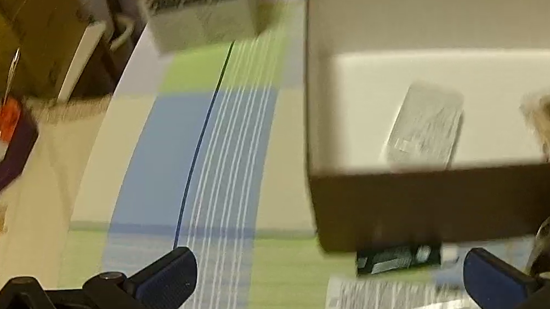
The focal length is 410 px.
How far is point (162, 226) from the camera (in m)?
0.34
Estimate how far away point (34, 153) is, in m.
0.76
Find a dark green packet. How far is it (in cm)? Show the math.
Pixel: (396, 256)
Opposite edges: (356, 264), (458, 251)
Apparent span = √((458 − 356)² + (264 − 251)²) = 103 px
True span ≈ 8.3 cm
Distance = focal length × true span ÷ apparent span = 410 × 8.3 ÷ 103 = 33.0 cm
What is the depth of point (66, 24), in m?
1.02
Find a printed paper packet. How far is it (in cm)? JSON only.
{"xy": [387, 298], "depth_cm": 30.0}
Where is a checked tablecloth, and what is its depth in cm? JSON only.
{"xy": [205, 142], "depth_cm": 40.1}
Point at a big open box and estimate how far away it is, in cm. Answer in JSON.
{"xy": [491, 187], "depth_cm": 24.7}
